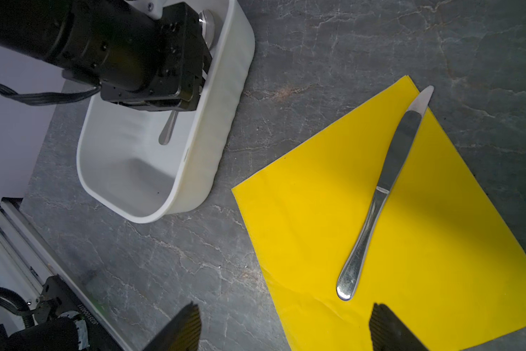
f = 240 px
Input: After the wrist spins the camera 360 degrees about its viewing axis, where does the yellow paper napkin at 449,270 appear, left or right? Return JSON.
Output: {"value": "right"}
Input: In photo terms, if a rope tied to the knife at 406,128 is pulled leftwards, does the knife at 406,128 move toward the centre or away from the centre? Return JSON.
Output: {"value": "toward the centre"}
Input: If the gripper needs to reach the knife at 406,128, does it go right or left from the camera's viewpoint? Return JSON.
Output: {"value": "right"}
